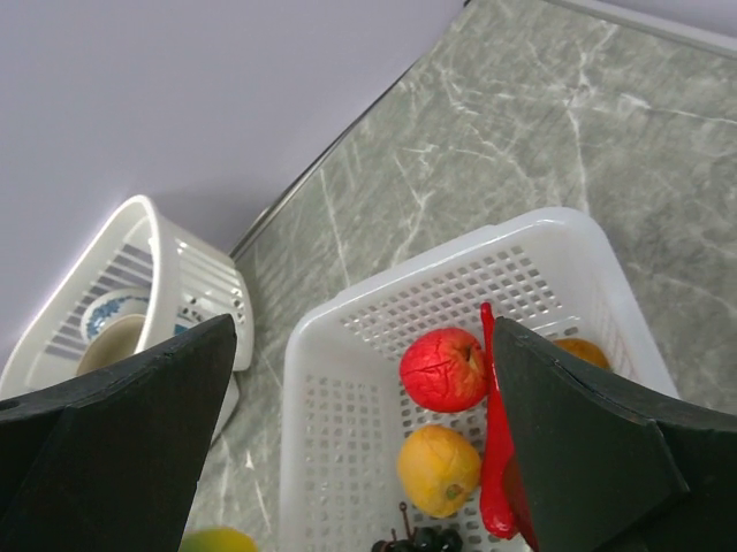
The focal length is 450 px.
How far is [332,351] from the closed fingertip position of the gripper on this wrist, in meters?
0.254

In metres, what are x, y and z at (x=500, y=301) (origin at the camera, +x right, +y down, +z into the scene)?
(0.095, 0.022, 0.351)

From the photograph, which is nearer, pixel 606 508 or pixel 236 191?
pixel 606 508

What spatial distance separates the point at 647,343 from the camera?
226mm

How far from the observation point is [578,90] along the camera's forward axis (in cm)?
43.3

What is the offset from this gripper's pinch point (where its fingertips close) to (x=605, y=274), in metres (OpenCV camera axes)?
(0.134, -0.018, 0.105)

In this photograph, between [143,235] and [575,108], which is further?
[143,235]

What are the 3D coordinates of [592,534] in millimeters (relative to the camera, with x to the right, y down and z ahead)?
(39, 48, 82)

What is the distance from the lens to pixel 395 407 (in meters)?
0.417

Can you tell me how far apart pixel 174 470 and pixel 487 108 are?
0.483 meters

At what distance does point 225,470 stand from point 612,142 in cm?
54.4

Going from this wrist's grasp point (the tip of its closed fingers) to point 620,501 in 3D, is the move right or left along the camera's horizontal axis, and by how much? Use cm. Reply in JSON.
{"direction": "right", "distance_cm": 4.4}

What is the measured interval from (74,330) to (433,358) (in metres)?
0.620

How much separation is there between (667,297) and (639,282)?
2.2cm

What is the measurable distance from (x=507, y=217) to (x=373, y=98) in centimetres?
32.1

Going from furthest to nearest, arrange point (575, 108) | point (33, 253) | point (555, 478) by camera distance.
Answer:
1. point (33, 253)
2. point (575, 108)
3. point (555, 478)

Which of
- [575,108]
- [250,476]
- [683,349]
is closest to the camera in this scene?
[683,349]

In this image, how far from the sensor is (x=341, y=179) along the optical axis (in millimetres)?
612

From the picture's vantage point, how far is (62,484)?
71mm

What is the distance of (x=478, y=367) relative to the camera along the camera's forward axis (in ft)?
1.133

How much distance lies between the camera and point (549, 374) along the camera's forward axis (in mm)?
101

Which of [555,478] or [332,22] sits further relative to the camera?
[332,22]

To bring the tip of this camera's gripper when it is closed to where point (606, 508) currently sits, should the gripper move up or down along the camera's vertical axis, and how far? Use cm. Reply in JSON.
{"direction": "down", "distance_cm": 2.2}

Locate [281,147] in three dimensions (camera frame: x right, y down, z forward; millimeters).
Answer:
(-138, -181, 649)

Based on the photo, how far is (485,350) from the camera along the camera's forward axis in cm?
37.4

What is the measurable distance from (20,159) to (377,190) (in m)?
0.423

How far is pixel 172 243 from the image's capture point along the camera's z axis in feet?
1.720
